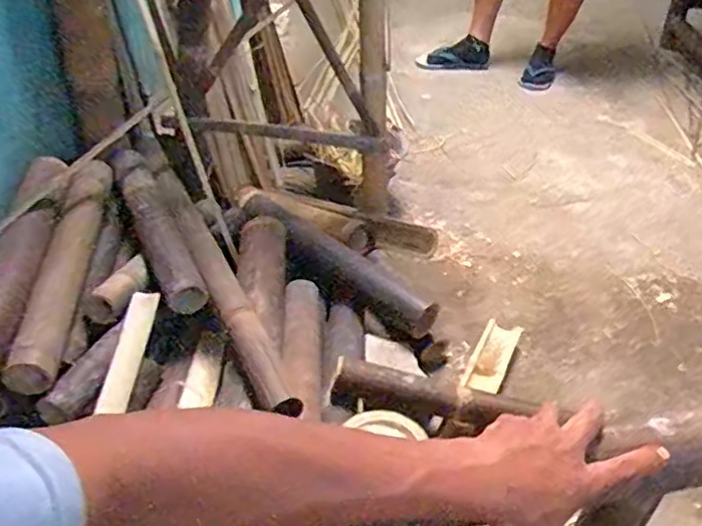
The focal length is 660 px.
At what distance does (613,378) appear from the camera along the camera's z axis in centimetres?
122.8

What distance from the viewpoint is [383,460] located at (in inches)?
16.01

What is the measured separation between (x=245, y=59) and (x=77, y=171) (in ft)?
1.377

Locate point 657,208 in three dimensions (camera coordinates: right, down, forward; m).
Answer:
(0.814, -0.146, 1.694)

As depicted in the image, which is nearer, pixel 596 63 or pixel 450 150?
pixel 450 150

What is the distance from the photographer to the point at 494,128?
6.741 feet

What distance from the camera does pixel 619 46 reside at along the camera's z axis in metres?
2.373

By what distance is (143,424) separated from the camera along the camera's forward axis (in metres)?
0.359

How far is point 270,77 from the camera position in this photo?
5.494ft

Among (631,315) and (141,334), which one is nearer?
(141,334)

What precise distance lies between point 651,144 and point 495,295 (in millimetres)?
949

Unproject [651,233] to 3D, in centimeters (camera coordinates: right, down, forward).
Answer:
(75.2, -7.4, 159.8)

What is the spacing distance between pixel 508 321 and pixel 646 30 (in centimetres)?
166.2

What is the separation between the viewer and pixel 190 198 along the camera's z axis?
128.3cm

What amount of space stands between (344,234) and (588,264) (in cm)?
60.4

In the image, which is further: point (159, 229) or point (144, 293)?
point (159, 229)

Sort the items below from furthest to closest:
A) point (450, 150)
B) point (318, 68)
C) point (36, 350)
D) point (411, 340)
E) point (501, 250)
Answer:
point (318, 68)
point (450, 150)
point (501, 250)
point (411, 340)
point (36, 350)

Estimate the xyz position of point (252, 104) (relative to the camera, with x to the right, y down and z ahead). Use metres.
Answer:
(-0.225, -0.365, 1.533)

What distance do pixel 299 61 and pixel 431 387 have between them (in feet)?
6.591

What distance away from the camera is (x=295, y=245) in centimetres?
128.1

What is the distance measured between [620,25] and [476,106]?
70.5 centimetres

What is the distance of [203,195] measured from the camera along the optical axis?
1.314 meters

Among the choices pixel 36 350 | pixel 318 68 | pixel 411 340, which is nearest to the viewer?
pixel 36 350
